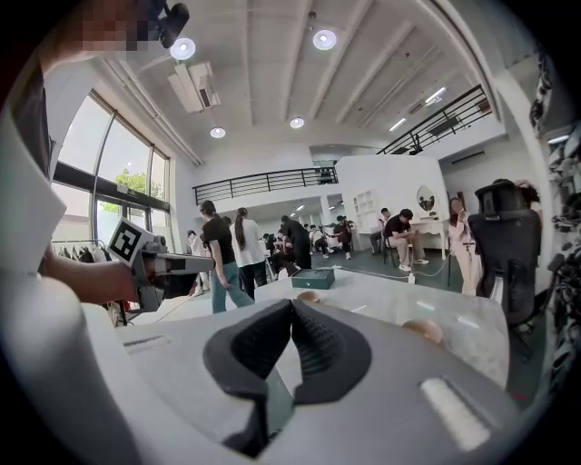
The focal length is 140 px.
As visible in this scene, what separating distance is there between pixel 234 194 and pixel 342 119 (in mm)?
6472

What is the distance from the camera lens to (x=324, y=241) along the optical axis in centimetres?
475.1

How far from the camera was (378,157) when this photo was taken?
3.388m

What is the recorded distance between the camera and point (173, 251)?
11.866 ft

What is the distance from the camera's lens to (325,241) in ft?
15.609

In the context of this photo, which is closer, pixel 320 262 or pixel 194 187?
pixel 320 262

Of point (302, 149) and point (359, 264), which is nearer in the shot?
point (359, 264)

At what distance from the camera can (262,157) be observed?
542.1cm

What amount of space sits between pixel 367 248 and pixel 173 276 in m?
5.150

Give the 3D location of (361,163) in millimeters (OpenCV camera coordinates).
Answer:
(2396, -2296, 4070)

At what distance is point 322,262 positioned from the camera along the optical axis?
406.3 cm

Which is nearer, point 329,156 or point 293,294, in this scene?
point 293,294

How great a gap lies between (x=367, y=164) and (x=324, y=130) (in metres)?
3.621

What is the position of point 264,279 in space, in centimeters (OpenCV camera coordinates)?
(-42.6, 76.7, 210.0)

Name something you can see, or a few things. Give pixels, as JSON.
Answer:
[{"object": "bowl", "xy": [423, 331]}]

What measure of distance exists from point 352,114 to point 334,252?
22.397 ft

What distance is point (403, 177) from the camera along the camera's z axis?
9.160 feet

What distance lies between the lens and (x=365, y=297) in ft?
1.836
